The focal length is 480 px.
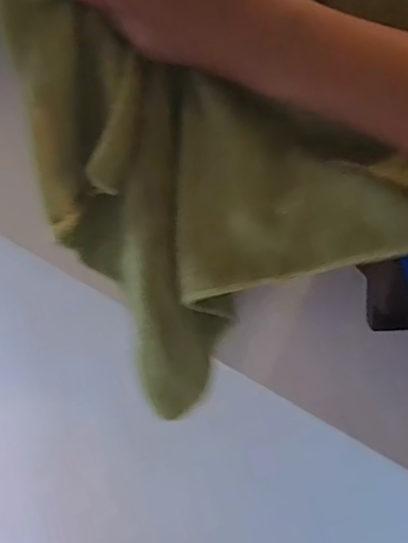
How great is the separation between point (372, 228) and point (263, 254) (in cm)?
6.4

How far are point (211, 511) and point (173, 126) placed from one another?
239.6cm

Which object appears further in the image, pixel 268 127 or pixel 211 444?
pixel 211 444

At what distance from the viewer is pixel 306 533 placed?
233.6cm

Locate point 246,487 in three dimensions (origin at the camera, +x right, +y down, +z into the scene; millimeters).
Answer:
(200, 1059, 2386)

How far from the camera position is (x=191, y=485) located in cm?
234.2

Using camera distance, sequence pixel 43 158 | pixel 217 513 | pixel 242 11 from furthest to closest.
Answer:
pixel 217 513 > pixel 43 158 > pixel 242 11

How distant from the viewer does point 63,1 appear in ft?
0.861

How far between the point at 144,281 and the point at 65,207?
7.1cm

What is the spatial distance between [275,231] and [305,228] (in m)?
0.018

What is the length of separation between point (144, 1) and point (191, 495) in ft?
7.968

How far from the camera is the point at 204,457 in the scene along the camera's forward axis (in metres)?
2.358

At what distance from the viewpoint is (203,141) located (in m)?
0.308

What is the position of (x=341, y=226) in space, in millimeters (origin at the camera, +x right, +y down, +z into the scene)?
(77, -26, 277)

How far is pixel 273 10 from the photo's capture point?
0.773 ft

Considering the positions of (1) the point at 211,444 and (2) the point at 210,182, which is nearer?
(2) the point at 210,182

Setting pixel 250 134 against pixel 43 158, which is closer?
pixel 43 158

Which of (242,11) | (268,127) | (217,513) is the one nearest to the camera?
(242,11)

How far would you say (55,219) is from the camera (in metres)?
0.279

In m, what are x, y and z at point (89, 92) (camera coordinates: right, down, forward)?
(-0.070, -0.109, 0.285)

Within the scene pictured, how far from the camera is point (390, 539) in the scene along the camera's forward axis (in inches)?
88.11

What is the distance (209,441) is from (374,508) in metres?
0.805

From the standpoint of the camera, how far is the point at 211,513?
92.33 inches
